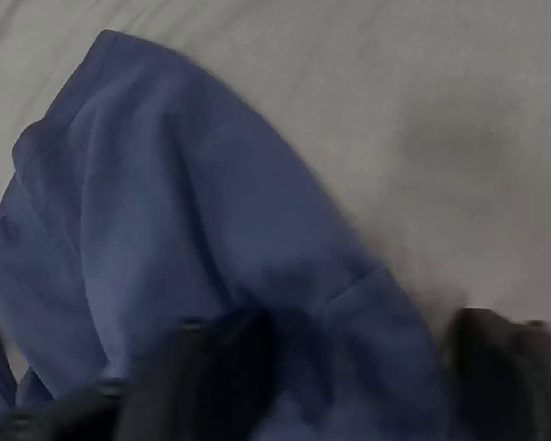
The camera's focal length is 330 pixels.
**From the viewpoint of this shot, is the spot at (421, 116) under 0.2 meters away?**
Yep

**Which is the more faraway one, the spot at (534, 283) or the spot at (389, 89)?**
spot at (389, 89)

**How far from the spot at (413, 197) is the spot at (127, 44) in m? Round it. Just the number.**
0.17

